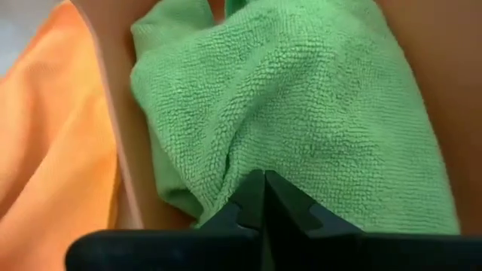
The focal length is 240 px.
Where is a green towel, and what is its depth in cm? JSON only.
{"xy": [239, 169], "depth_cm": 10.6}
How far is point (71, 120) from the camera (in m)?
0.189
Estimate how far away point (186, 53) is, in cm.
11.8
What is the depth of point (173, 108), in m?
0.113
